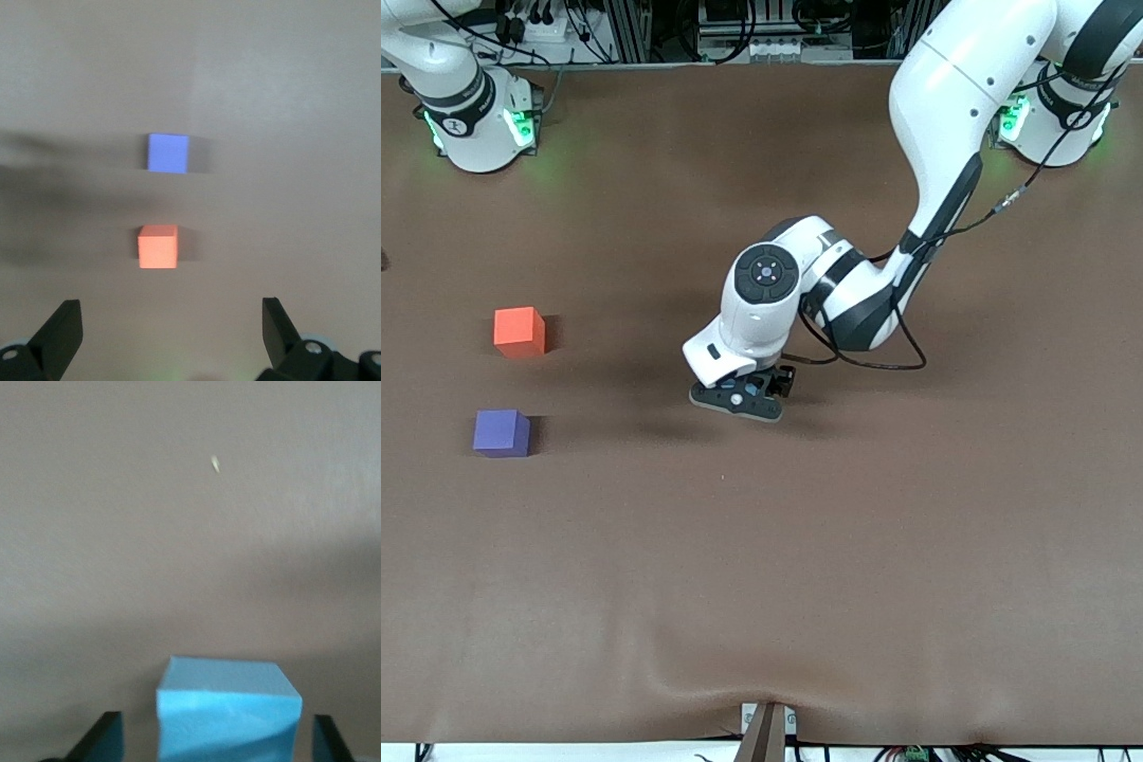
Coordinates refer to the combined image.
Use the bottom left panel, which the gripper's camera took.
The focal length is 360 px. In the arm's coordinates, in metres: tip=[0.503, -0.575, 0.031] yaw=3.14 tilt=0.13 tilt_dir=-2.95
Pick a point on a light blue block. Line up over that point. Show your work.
Light blue block: at (224, 747)
Spot straight below the gripper: (218, 738)
Error right in the image ≈ 0.001 m
Error up in the image ≈ 0.005 m (as if seen from straight overhead; perspective puts the point's pixel below the landing spot)
Image right, in the arm's axes = (cos(yaw), sin(yaw)) = (cos(3.14), sin(3.14)) = (-1.000, 0.002)
Image up, in the arm's axes = (-sin(yaw), cos(yaw)) = (-0.002, -1.000)
Move = error right × image right + error up × image up = 0.001 × (-1.000, 0.002) + 0.005 × (-0.002, -1.000) = (-0.001, -0.005) m
Target = tip + move = (0.503, -0.575) + (-0.001, -0.005) = (0.502, -0.580) m
Length of the move = √((-0.001)² + (-0.005)²) = 0.005 m
Lined up to begin with (within 0.02 m)? 0.005 < 0.02, so yes
